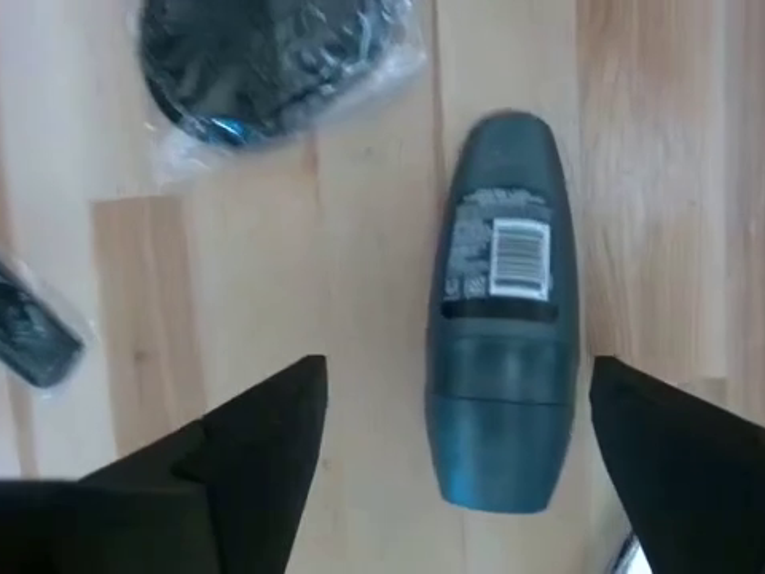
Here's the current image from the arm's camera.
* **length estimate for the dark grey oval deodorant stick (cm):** 11.7
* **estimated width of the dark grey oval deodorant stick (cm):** 4.2
